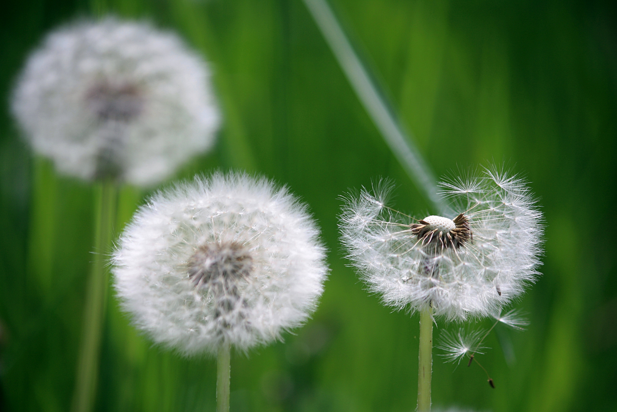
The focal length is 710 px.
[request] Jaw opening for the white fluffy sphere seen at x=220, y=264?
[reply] 4.5 centimeters
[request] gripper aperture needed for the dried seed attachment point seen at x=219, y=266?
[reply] 1.4 centimeters
